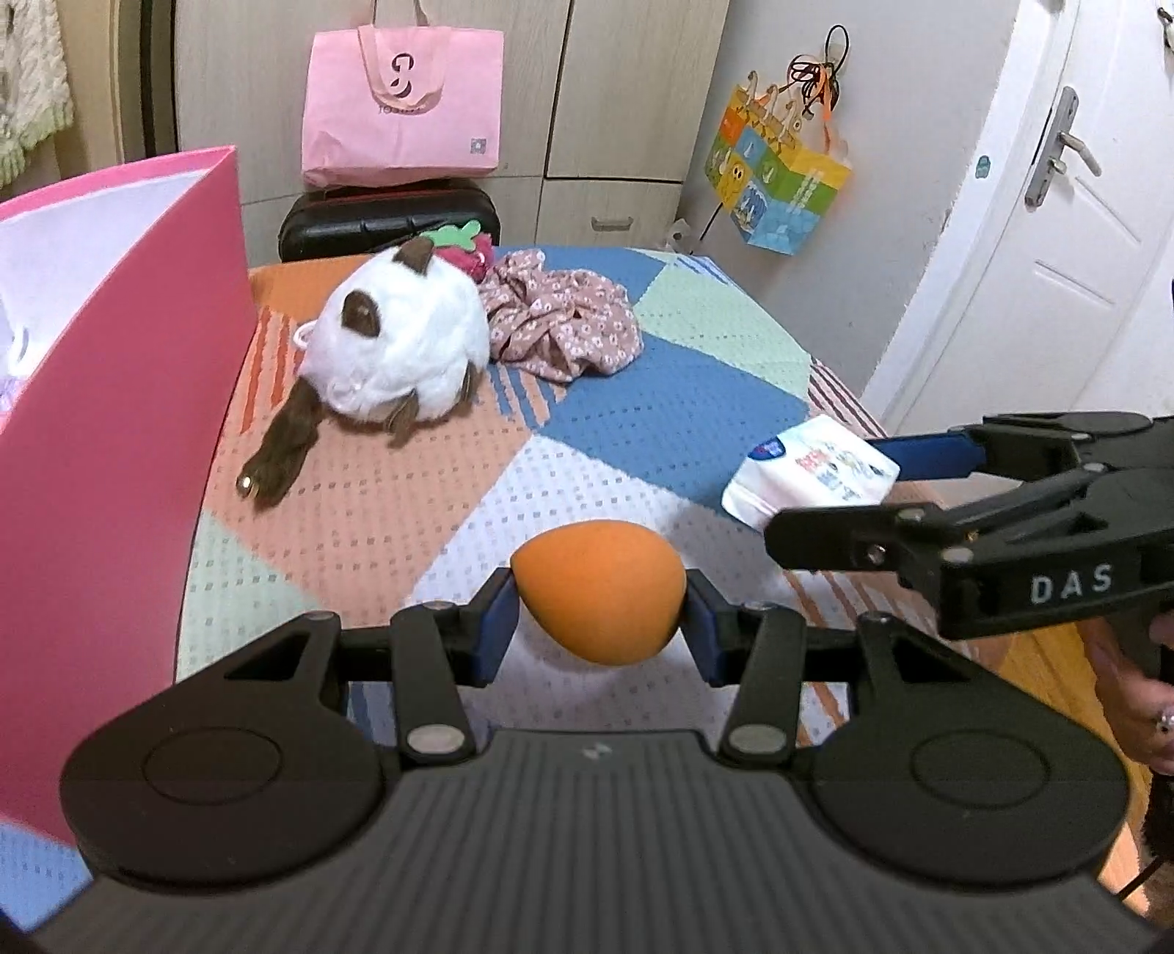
<question>Which is horizontally closer to the image's right edge, the wipes pack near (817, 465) or the orange egg-shaped sponge?</question>
<answer>the wipes pack</answer>
<question>To grab the wipes pack, should the gripper move toward the left or right side of the image?</question>
<answer>right</answer>
